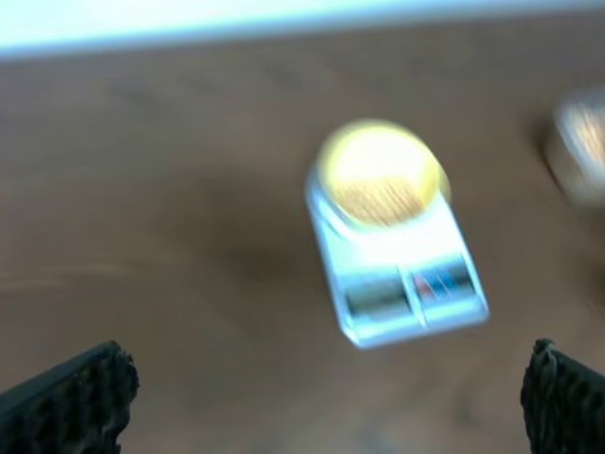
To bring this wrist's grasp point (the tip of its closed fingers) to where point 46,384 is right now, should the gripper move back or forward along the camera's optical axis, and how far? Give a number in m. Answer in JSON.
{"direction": "back", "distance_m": 0.018}

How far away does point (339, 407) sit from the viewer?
0.386 metres

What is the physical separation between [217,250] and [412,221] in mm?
217

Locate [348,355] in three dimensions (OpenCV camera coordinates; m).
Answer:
(0.047, 0.129, 0.410)

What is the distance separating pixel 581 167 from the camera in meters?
0.470

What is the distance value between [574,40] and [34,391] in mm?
881

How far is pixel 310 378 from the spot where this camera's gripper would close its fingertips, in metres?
0.325

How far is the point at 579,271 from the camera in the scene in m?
0.463

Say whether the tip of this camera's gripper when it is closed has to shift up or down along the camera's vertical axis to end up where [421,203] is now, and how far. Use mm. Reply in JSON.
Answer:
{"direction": "up", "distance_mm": 60}

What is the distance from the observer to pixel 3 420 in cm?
6.6

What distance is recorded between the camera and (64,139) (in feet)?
1.751

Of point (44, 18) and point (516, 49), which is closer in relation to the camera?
point (44, 18)

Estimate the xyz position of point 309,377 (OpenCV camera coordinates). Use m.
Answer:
(0.008, 0.147, 0.399)

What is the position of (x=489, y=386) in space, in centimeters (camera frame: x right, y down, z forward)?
(18.9, 16.1, 39.8)

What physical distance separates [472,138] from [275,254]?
0.326m

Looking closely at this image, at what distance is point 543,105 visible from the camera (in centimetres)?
60.0

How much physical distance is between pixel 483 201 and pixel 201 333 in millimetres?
373

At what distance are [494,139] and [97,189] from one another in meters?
0.523

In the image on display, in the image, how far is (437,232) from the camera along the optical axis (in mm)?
454

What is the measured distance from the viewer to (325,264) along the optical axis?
0.457 metres

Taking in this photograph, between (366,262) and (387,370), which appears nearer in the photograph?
(387,370)

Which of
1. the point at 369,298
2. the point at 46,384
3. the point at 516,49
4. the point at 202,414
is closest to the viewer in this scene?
the point at 46,384

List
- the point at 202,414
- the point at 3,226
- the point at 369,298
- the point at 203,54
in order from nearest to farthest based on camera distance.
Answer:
the point at 202,414
the point at 369,298
the point at 3,226
the point at 203,54

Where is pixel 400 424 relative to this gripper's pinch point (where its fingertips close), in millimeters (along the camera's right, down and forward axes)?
(86, 153, 285)

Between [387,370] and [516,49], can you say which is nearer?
[387,370]

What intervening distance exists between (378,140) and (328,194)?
0.082 meters

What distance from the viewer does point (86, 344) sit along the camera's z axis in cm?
41.0
